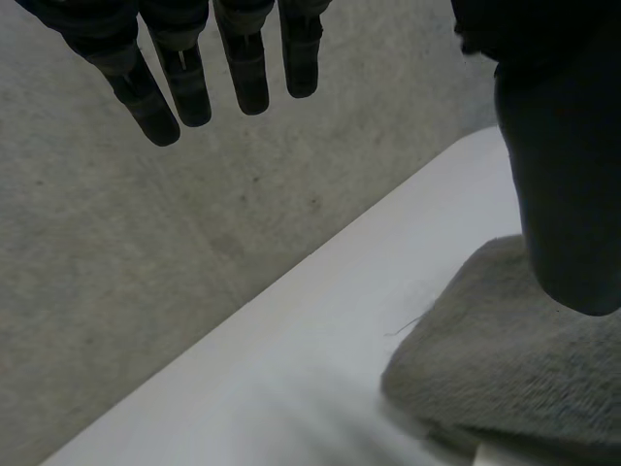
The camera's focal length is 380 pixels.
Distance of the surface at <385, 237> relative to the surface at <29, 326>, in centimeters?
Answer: About 51.6 cm apart.
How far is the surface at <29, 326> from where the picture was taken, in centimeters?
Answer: 50.5 cm or so.
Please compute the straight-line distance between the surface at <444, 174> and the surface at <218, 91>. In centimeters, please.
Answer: Estimated: 43.2 cm.
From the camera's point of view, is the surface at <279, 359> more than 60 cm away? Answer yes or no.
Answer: No
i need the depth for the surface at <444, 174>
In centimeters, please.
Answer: Approximately 71.8 cm.
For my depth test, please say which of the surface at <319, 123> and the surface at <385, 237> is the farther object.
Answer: That's the surface at <319, 123>.
